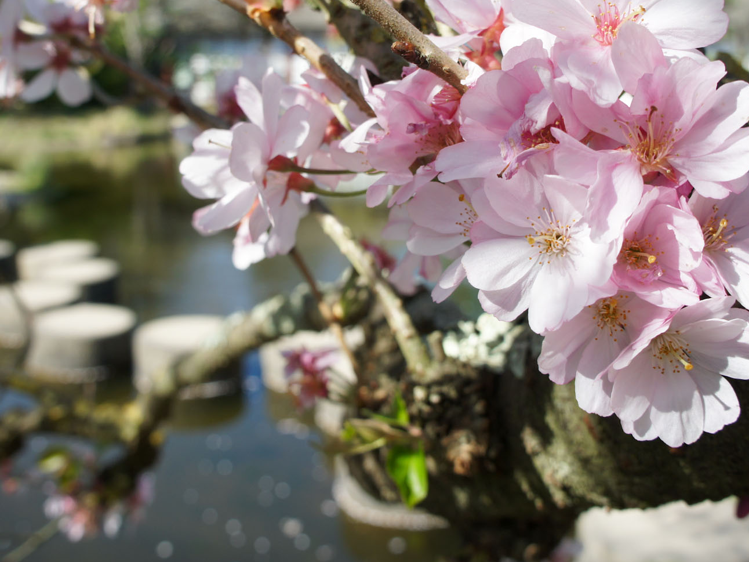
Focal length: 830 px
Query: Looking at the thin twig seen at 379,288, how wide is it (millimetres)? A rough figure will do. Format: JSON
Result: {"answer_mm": 4}
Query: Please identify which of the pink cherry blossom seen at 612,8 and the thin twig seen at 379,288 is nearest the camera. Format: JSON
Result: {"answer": "pink cherry blossom"}
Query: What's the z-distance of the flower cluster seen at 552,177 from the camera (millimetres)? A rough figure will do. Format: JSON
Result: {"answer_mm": 154}
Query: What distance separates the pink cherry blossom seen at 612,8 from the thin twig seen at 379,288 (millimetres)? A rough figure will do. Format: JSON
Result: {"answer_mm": 115}
